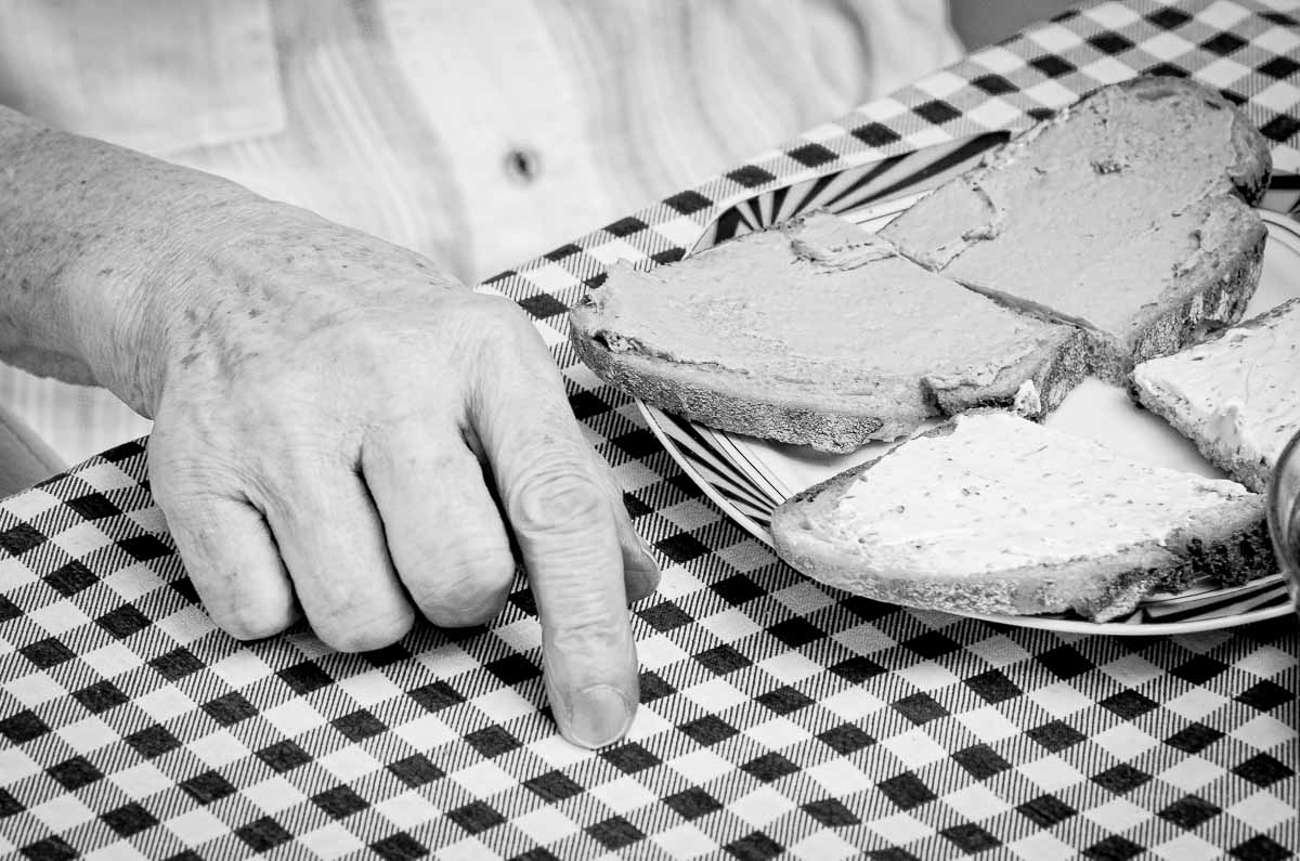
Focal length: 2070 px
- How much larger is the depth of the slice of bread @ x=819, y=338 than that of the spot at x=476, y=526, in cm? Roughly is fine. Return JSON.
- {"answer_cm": 7}
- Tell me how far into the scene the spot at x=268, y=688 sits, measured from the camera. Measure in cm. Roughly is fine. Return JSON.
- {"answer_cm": 35}
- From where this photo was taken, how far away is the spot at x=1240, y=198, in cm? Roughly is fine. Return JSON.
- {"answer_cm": 45}
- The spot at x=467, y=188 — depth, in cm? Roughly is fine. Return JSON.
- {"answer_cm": 48}
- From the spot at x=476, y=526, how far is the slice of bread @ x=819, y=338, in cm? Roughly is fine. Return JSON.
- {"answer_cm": 10}
